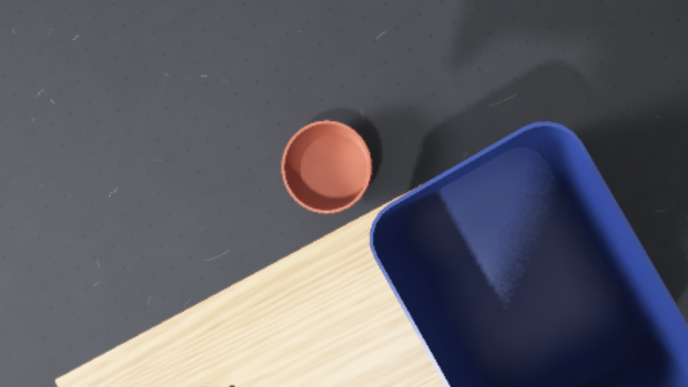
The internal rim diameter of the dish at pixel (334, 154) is 6.4 cm.
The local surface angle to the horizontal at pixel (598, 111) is 0°.
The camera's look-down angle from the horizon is 77°.
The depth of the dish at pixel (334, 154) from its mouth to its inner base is 2.2 cm.
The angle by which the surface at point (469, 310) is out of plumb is 90°.
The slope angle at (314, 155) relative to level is 1°.
